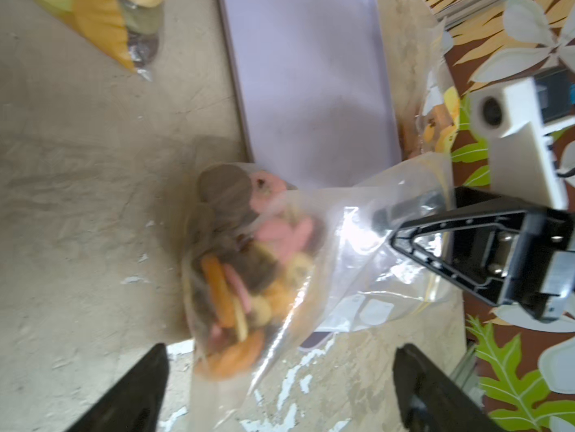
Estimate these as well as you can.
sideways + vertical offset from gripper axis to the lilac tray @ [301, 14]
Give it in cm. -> The alignment correction needed for the lilac tray @ [301, 14] in the gripper's own frame is 1.8 centimeters to the right and 12.6 centimeters up.
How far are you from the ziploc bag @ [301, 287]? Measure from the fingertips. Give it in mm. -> Distance is 52 millimeters.
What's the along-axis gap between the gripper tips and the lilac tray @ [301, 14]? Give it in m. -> I'd say 0.276 meters.
